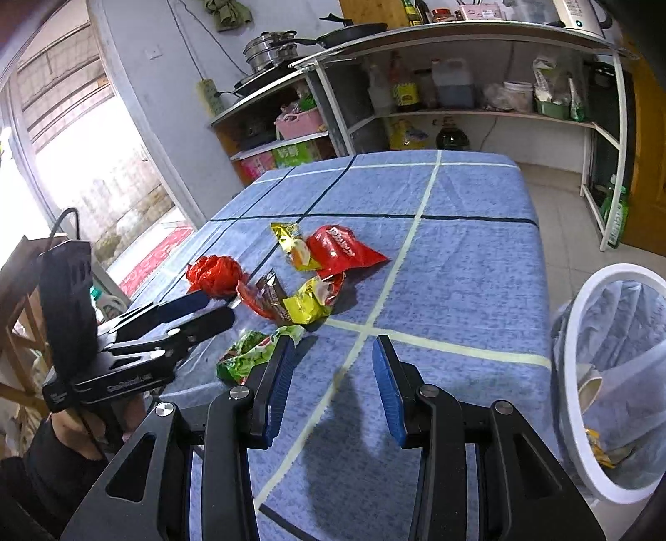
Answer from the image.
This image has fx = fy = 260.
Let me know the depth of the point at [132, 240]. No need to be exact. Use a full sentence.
Looking through the camera, the point at [132, 240] is about 2.90 metres away.
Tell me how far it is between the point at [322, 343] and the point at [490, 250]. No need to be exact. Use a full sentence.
The point at [322, 343] and the point at [490, 250] are 0.17 metres apart.
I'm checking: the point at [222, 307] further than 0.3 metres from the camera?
No.
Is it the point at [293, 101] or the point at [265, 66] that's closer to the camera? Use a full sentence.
Of the point at [265, 66] and the point at [293, 101], the one nearer the lens is the point at [265, 66].
